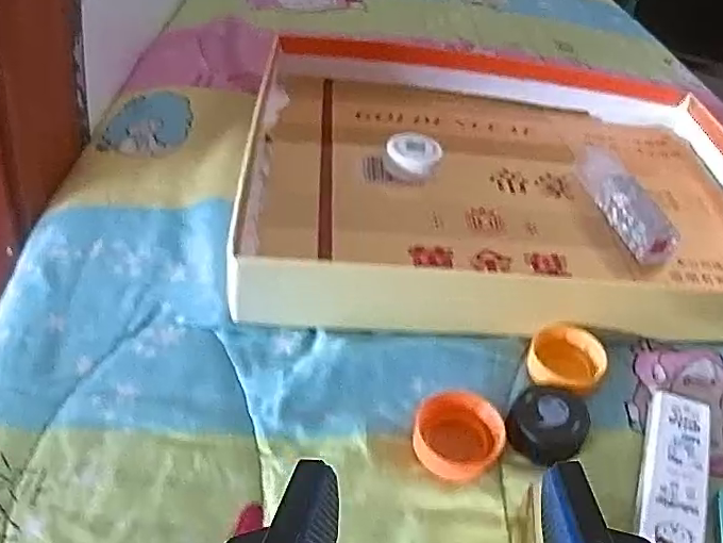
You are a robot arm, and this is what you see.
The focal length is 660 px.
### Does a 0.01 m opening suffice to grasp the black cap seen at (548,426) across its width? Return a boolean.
false

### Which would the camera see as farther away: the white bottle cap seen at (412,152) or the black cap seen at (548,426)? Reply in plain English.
The white bottle cap lies farther out.

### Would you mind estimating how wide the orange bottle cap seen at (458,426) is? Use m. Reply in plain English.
About 0.03 m, judging by the image.

